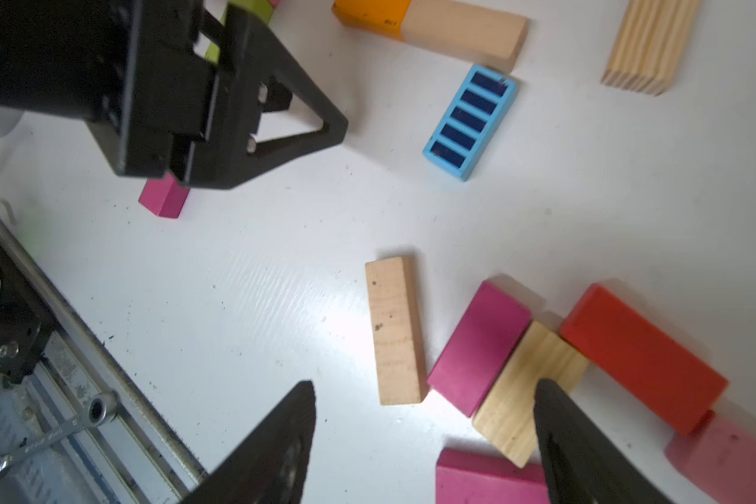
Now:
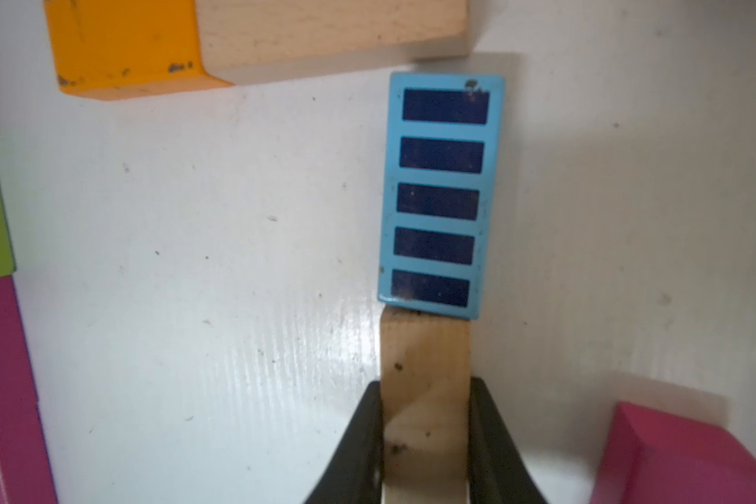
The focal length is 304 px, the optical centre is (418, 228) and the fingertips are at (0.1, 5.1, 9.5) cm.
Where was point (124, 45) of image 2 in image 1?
[371, 4]
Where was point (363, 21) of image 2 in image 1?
[473, 38]
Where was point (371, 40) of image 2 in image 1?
[472, 46]
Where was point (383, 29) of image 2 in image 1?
[479, 44]
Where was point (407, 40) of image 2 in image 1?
[486, 52]
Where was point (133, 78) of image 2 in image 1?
[367, 18]
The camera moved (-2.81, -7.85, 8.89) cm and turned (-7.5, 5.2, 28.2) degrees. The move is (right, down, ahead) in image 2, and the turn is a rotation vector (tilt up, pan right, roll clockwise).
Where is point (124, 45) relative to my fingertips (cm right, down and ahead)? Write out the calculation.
Same point in image 1: (371, 4)
Lens distortion: small, but non-square pixels can throw off triangulation
Depth ≈ 9.5 cm
Right of the camera ≈ -9.2 cm
Down from the camera ≈ -5.3 cm
Offset = (right, down, depth) − fingertips = (-9.2, -5.3, 9.5) − (0.1, 5.1, 9.5) = (-9.3, -10.4, 0.0) cm
Would the fingertips close on that exact spot? no
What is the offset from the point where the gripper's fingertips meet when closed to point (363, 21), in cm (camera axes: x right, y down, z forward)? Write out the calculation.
Same point in image 1: (473, 38)
Lens distortion: small, but non-square pixels can throw off triangulation
Depth ≈ 8.1 cm
Right of the camera ≈ -1.4 cm
Down from the camera ≈ -5.1 cm
Offset = (right, down, depth) − fingertips = (-1.4, -5.1, 8.1) − (0.1, 5.1, 9.5) = (-1.5, -10.2, -1.4) cm
Would the fingertips close on that exact spot? no
